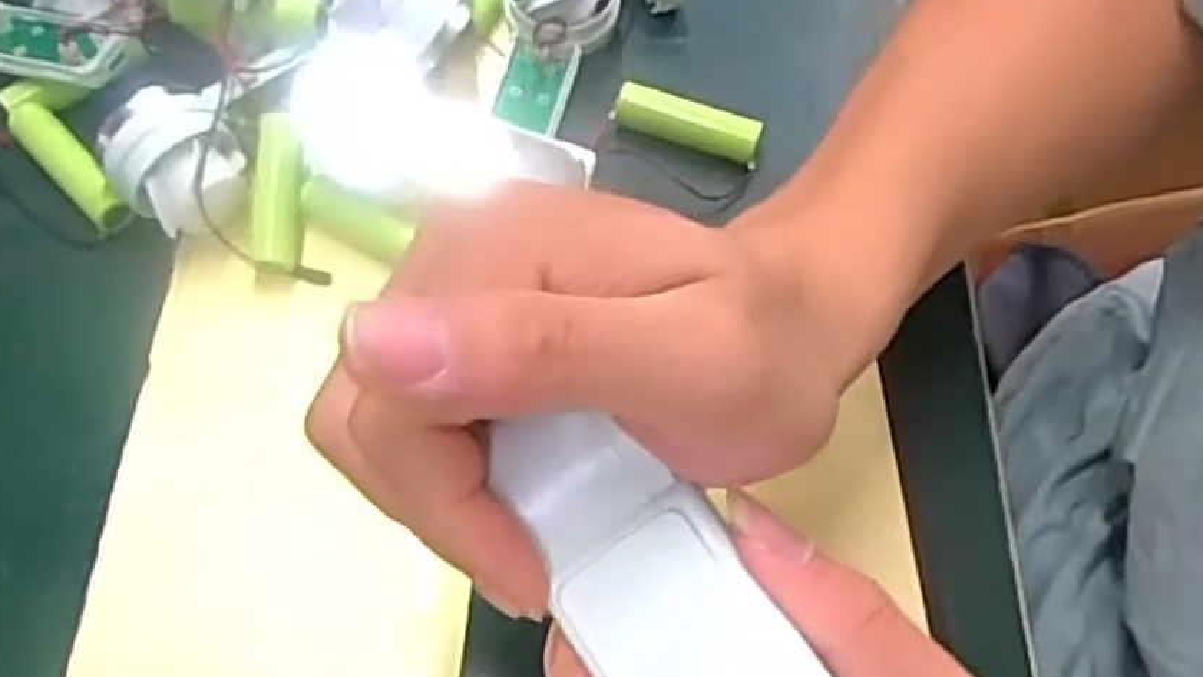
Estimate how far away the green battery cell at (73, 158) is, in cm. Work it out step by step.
Edge pixels: (2, 97), (121, 227)
True span ≈ 5.7 cm
Span in the image = sqrt((121 - 2)^2 + (227 - 97)^2) = 176 px
Focal length ≈ 1110 px
Distance = focal length * true span / span in the image = 1110 * 5.7 / 176 = 35.9 cm
